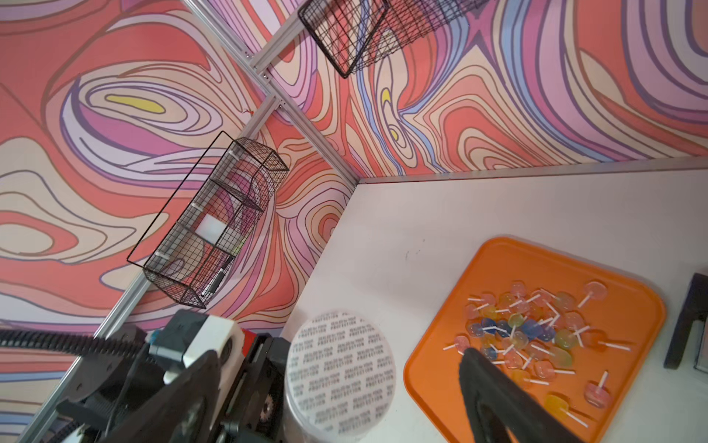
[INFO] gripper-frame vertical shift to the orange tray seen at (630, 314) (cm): 14.8 down
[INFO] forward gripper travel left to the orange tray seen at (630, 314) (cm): 16.9
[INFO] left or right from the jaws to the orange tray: right
